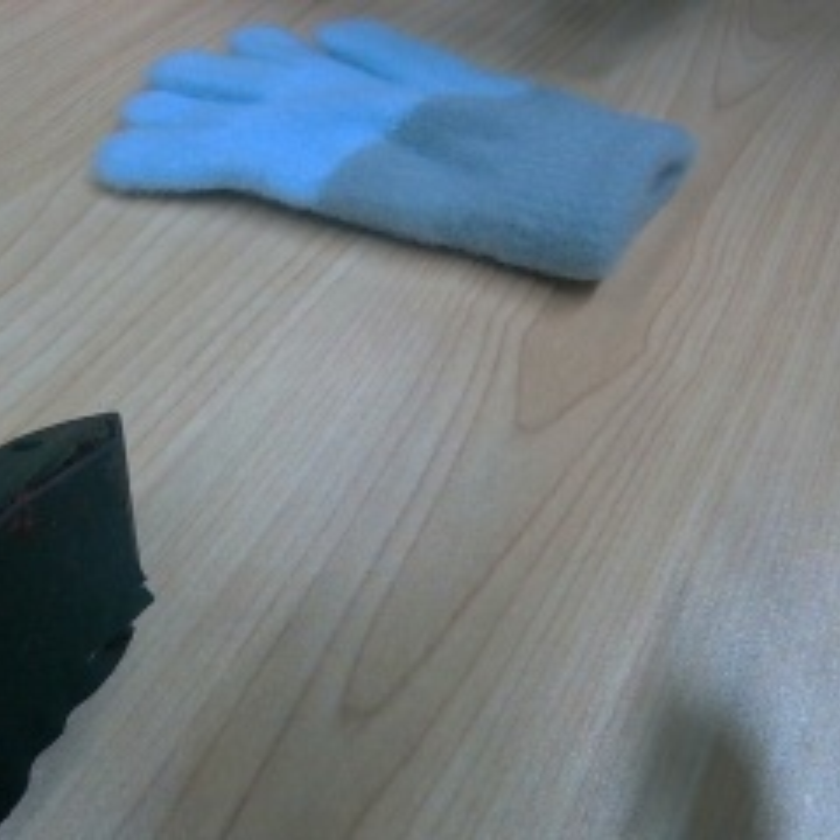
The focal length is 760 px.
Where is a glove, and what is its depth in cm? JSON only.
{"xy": [348, 127], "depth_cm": 17.7}
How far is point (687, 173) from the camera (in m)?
0.19
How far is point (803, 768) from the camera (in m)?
0.11
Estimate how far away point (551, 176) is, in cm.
16.5
